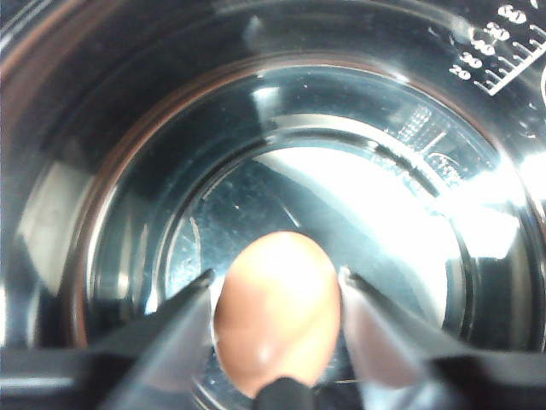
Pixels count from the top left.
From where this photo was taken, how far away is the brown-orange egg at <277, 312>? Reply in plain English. Along the camera's viewing axis, the brown-orange egg at <277, 312> is 0.108 m out.
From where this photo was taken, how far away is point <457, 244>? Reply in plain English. Along the camera's viewing axis, point <457, 244> is 0.176 m out.
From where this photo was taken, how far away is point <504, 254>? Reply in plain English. Along the camera's viewing axis, point <504, 254> is 0.161 m out.
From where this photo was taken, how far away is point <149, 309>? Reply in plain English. Along the camera's viewing axis, point <149, 309> is 0.172 m out.
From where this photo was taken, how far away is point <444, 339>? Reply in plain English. Along the camera's viewing axis, point <444, 339> is 0.087 m out.
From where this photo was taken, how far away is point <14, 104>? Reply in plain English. Along the camera's viewing axis, point <14, 104> is 0.109 m out.
